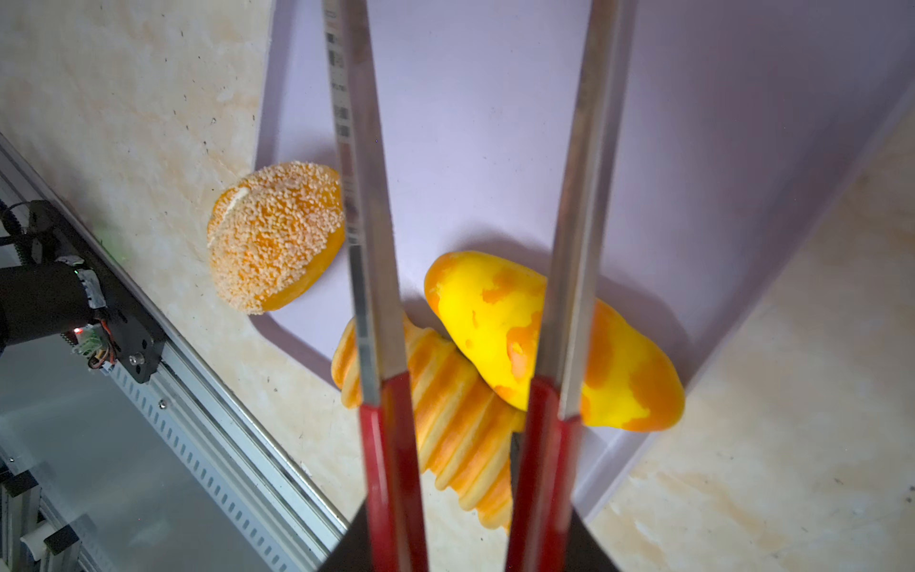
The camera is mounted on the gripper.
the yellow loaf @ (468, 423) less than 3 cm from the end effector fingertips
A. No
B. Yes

A. No

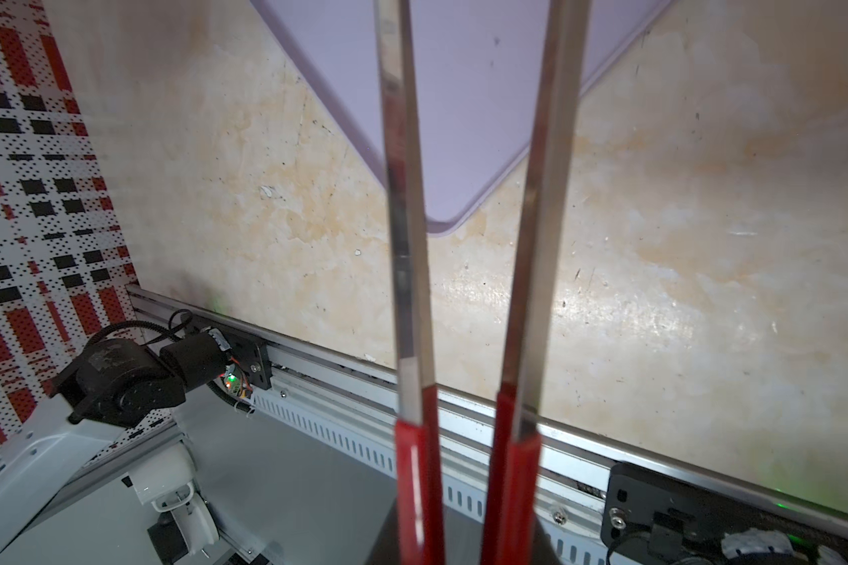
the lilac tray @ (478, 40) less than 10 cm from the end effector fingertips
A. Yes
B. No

B. No

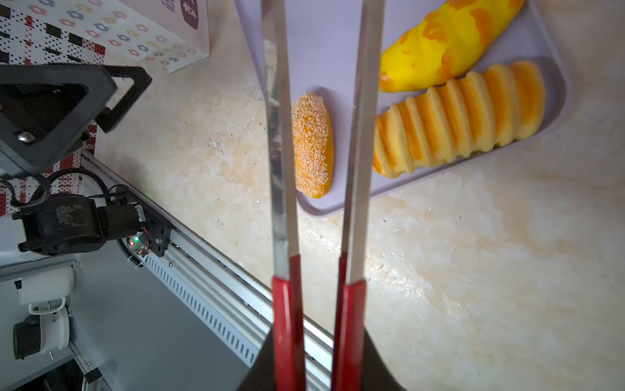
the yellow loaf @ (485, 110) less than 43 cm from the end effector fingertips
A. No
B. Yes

B. Yes

